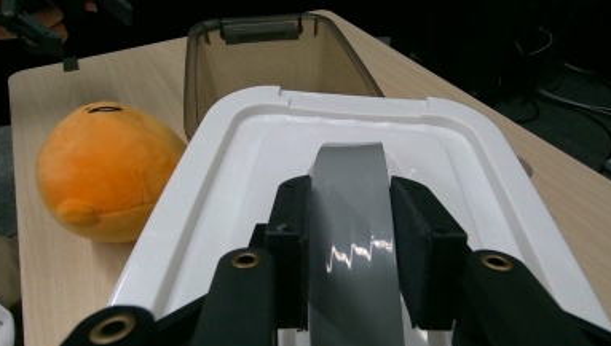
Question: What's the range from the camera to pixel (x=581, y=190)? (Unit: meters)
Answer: 0.397

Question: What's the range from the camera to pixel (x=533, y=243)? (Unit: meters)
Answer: 0.125

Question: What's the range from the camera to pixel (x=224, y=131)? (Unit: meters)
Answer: 0.176

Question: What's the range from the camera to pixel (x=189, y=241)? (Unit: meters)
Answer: 0.127

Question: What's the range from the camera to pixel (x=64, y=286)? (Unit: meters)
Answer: 0.307

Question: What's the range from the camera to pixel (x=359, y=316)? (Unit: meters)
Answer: 0.082

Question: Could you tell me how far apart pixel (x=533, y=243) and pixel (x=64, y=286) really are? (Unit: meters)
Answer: 0.356

